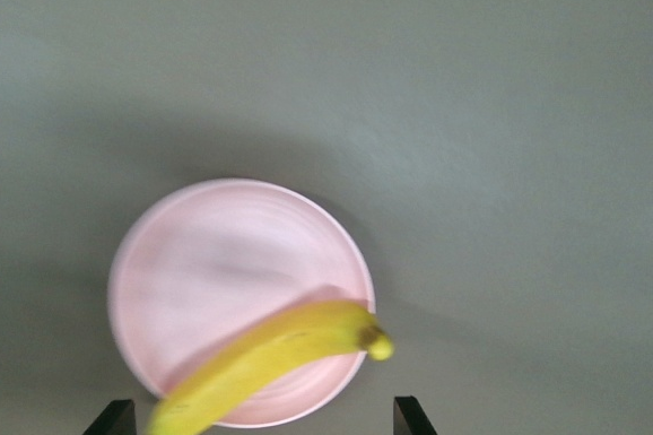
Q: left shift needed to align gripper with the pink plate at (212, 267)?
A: yes
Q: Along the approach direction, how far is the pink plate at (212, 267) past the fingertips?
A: That'd be 6.8 in.
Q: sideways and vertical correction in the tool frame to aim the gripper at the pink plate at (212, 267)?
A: Move 1.9 in left and 1.0 in up.
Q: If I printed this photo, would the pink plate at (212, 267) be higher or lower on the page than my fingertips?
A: The pink plate at (212, 267) is higher in the photo.
